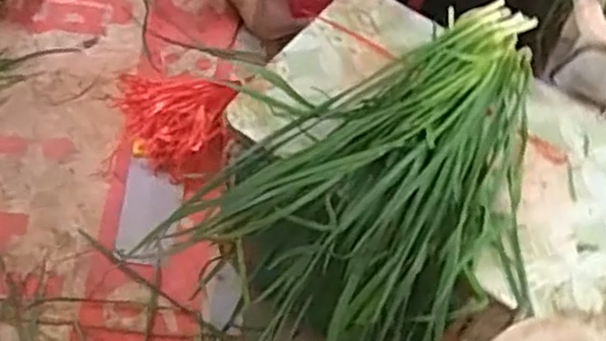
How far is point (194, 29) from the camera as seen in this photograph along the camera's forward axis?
4.149 feet

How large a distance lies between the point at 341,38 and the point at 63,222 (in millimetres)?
483

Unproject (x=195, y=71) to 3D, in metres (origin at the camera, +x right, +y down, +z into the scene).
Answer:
(-0.185, -0.171, 1.219)

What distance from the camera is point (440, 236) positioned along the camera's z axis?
2.360 feet

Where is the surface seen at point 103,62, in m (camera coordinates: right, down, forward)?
(-0.343, -0.186, 1.209)

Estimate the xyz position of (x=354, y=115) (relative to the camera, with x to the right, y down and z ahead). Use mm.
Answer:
(57, -61, 777)

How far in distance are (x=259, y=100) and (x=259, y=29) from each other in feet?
1.669

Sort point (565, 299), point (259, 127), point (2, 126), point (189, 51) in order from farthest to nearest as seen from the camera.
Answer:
point (189, 51)
point (2, 126)
point (259, 127)
point (565, 299)

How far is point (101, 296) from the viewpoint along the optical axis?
96.9 centimetres

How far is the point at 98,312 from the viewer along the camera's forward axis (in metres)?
0.958

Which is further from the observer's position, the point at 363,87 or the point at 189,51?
the point at 189,51

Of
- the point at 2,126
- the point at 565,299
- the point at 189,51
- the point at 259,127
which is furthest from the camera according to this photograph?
the point at 189,51

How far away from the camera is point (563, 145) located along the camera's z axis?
83.5 cm

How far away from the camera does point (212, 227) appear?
0.738m

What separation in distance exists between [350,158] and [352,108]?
0.244 feet

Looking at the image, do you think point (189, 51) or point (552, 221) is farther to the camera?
point (189, 51)

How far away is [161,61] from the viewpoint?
123.6 centimetres

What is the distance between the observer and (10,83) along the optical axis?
1.163m

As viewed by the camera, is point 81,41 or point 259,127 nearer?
point 259,127

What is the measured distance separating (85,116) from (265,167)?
1.594 ft

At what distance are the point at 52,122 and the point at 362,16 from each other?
0.536m

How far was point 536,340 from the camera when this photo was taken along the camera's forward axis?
60.4cm

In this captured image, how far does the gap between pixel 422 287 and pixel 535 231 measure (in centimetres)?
15.0
